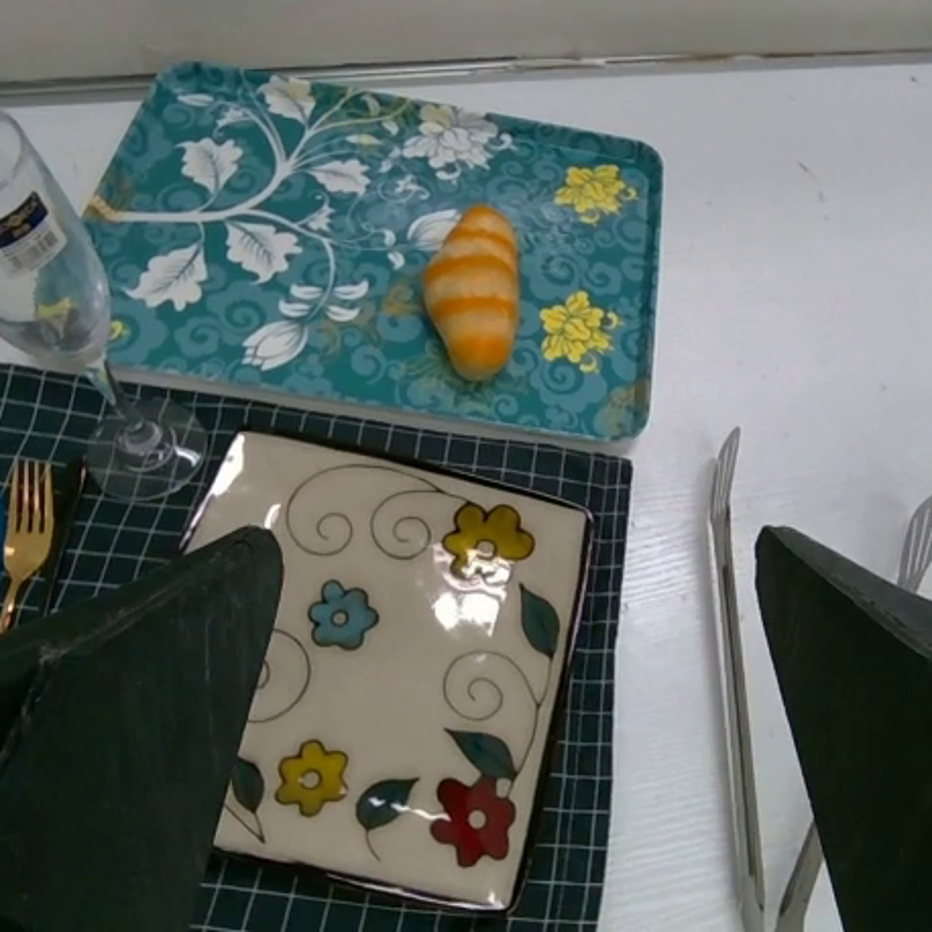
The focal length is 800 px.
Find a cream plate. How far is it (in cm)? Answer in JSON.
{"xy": [412, 676], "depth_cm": 40.6}
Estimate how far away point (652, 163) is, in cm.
59.9
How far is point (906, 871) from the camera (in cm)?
9.0
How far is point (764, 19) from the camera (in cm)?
67.7
